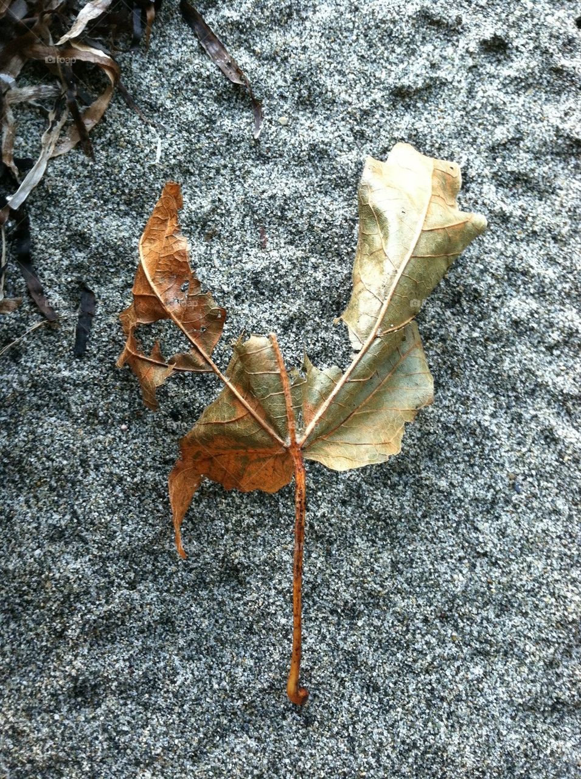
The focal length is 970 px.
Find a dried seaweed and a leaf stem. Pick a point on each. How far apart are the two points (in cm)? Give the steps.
Dried seaweed: pixel (27, 263), depth ≈ 28.8 cm
Leaf stem: pixel (298, 535), depth ≈ 26.8 cm
Difference in the image plane ≈ 11.2 cm
Depth difference = 28.8 - 26.8 = 2.0 cm
Distance = √(difference in the image plane² + depth difference²) = √(11.2² + 2.0²) = 11.4 cm
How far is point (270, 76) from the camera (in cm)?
29.6
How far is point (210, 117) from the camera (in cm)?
29.5
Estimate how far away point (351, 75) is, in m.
0.297
